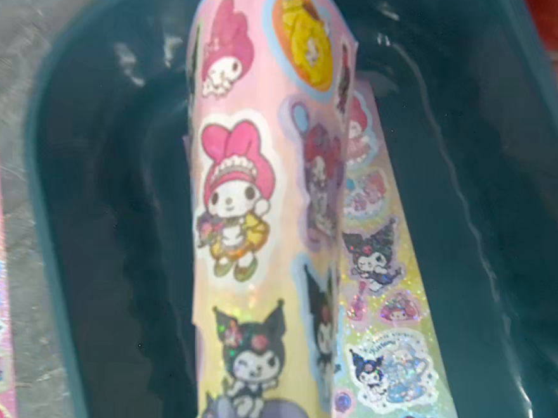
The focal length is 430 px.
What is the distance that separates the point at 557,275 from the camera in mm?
131

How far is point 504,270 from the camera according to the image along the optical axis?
0.165 m

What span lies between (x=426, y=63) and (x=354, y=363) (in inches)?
4.68

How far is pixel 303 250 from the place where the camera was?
8.2cm

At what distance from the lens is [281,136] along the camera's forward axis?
8.5cm

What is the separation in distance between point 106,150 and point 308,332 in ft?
0.450

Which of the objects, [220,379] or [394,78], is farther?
[394,78]

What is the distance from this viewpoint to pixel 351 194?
18.7 cm

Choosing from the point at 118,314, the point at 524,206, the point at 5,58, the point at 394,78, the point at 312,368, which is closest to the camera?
the point at 312,368

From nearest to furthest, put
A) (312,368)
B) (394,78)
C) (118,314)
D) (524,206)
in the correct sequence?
(312,368) → (524,206) → (118,314) → (394,78)

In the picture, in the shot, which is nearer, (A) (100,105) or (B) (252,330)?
(B) (252,330)

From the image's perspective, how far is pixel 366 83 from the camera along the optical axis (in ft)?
0.625

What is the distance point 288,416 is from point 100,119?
0.467 ft

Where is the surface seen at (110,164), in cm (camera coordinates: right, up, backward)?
(-7.4, 1.8, -18.4)

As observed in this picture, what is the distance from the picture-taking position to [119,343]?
160 mm

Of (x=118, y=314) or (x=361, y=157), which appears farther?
(x=361, y=157)

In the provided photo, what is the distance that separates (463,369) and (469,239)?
4.9cm

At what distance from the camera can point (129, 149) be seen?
0.195 metres

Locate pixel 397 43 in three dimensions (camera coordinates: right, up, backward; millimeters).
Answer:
(48, 63, -180)

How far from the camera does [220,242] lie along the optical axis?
83 millimetres

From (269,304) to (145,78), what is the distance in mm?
135

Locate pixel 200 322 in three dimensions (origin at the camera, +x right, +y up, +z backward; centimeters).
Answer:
(-1.6, -2.2, -8.5)

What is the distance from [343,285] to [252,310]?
10.9cm
